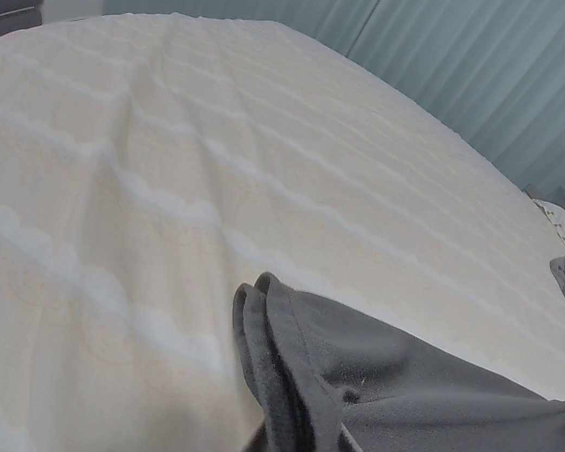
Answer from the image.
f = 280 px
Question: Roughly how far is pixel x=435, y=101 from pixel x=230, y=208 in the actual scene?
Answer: 152.5 centimetres

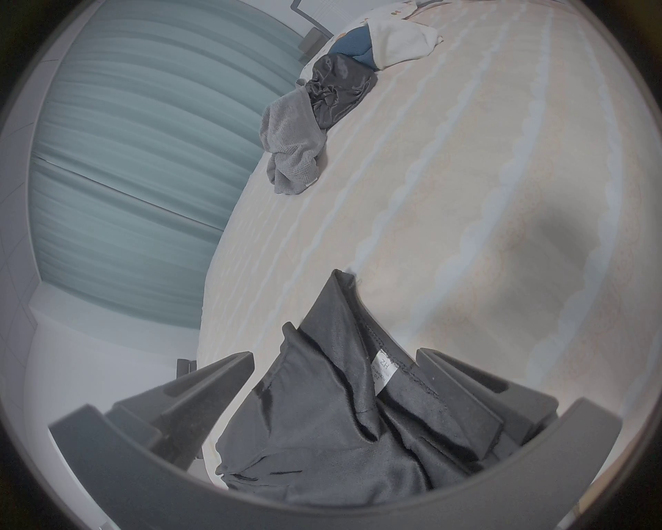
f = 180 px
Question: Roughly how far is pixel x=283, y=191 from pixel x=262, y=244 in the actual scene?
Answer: 12.7 centimetres

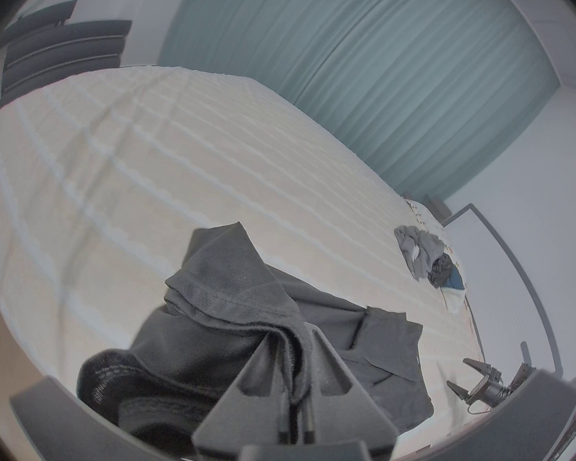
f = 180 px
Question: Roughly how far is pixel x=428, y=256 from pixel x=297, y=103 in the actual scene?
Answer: 142.9 centimetres

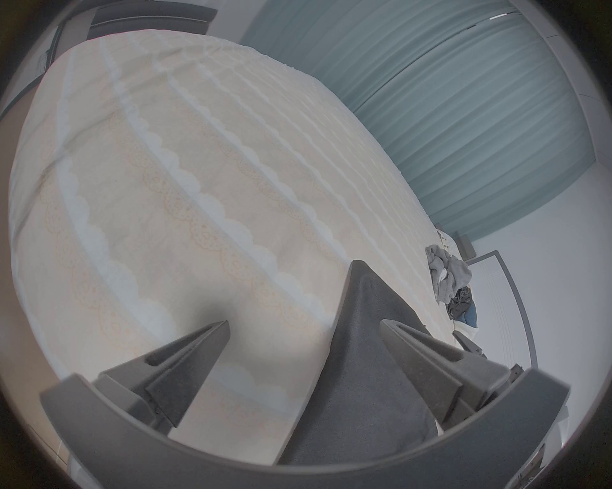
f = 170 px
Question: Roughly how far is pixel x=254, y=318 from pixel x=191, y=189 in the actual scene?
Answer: 10.4 centimetres

